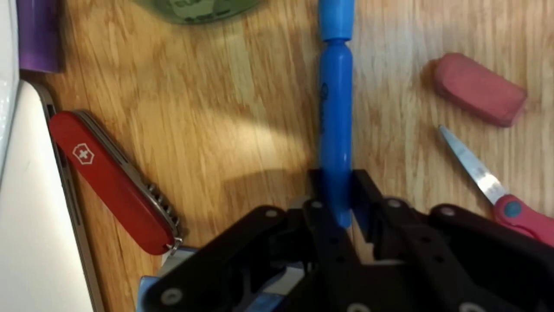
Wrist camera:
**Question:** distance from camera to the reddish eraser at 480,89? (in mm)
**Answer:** 166mm or so.

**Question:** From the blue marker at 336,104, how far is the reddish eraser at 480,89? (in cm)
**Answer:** It's about 7.7cm.

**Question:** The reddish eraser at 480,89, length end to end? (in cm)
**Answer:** close to 5.1cm

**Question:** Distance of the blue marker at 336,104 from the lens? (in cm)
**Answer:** About 16.2cm.

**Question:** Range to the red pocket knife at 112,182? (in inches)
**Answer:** 6.5in or so.

